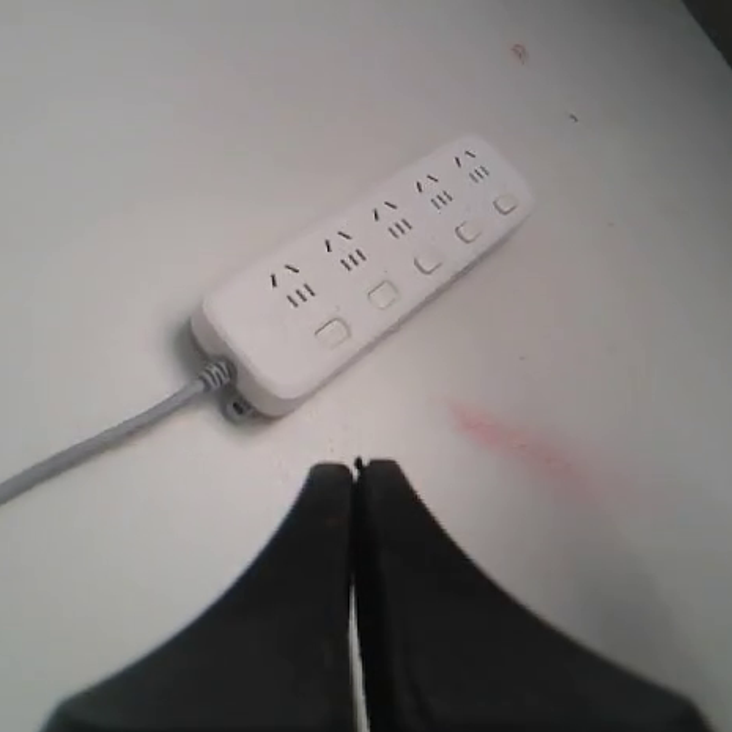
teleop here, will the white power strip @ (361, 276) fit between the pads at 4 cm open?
No
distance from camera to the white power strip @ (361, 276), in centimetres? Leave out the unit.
42.7
